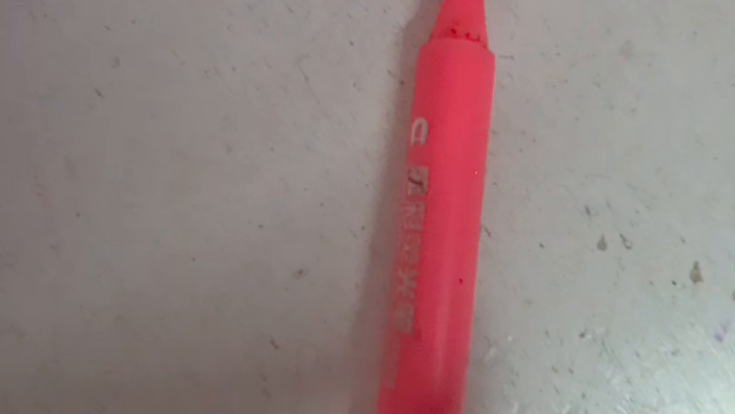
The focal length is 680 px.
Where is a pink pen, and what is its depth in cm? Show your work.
Position in the image: (436, 267)
Edge pixels: (393, 279), (475, 287)
Size in the image = √((475 - 393)² + (287 - 279)²) = 82 px
True size ≈ 1.5 cm
Distance from the camera = focal length · true size / size in the image = 680 · 1.5 / 82 = 12.4 cm
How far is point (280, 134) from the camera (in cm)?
12.8
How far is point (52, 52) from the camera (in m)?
0.125
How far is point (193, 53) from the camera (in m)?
0.128
